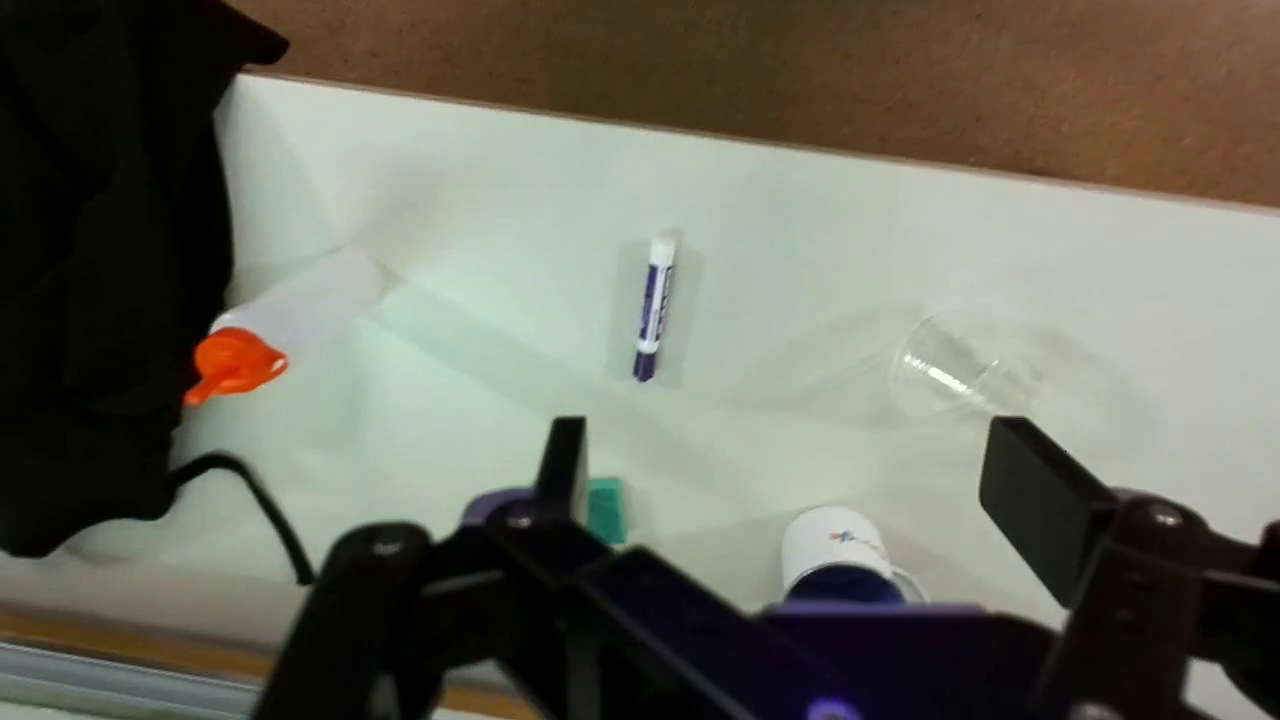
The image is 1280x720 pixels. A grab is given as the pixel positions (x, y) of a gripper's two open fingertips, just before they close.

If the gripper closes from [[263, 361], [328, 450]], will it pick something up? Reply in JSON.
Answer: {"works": false, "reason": "finger_hits_object"}

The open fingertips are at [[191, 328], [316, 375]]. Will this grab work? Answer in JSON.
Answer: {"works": true}

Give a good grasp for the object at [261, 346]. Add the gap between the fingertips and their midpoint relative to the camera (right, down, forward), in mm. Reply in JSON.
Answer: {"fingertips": [[206, 303], [284, 392]], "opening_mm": 71, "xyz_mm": [-254, -9, 466]}

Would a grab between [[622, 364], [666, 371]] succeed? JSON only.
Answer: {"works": false, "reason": "off_balance"}

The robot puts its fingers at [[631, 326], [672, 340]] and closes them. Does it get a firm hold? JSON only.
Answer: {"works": true}

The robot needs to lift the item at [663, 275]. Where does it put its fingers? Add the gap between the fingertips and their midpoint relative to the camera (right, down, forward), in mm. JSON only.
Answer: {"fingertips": [[631, 307], [677, 315]], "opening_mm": 38, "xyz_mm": [7, -42, 593]}

